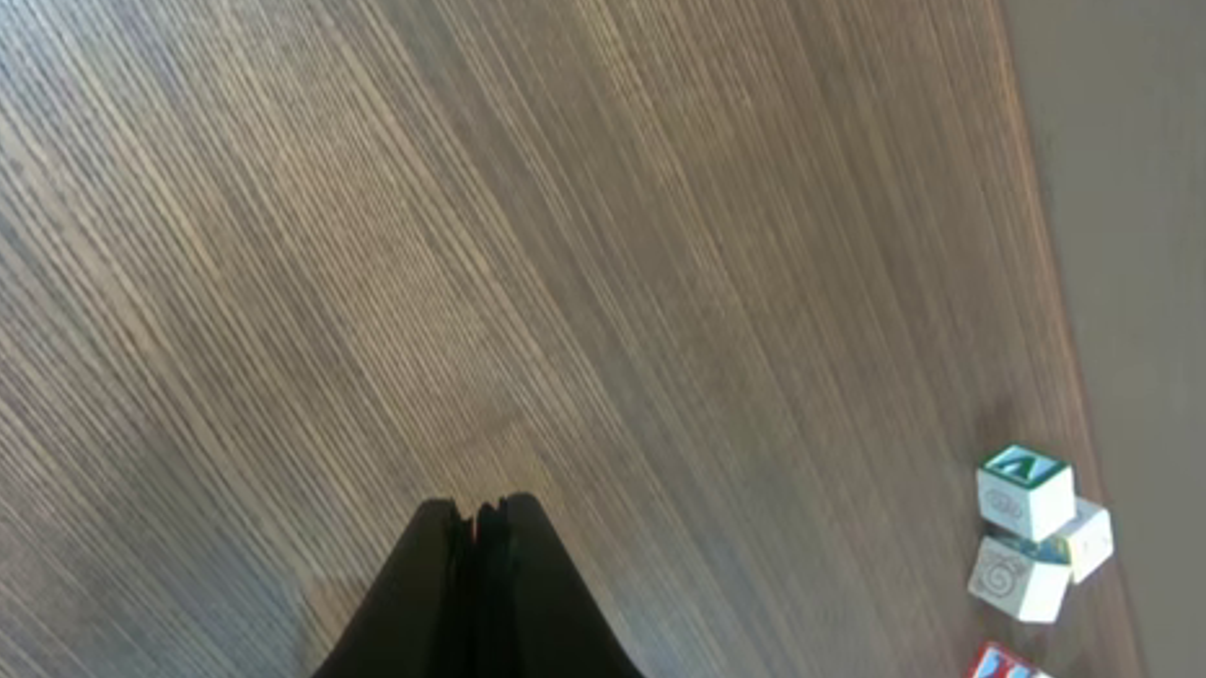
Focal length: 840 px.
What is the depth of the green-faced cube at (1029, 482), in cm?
41.5
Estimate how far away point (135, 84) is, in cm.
23.7
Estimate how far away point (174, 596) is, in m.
0.26
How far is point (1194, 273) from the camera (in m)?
0.37
